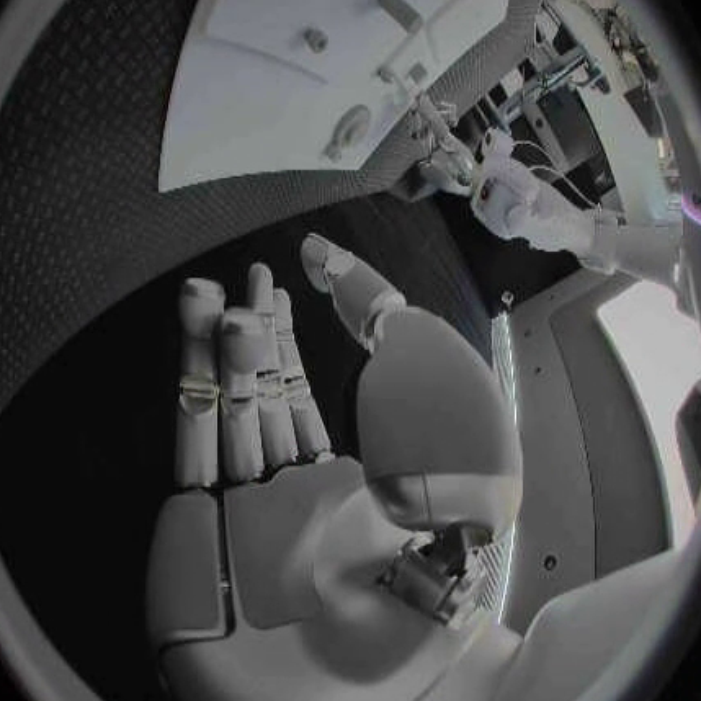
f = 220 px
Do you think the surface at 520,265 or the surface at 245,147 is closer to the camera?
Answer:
surface at 245,147
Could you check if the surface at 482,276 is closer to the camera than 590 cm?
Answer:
Yes.
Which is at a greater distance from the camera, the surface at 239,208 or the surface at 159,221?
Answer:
surface at 239,208
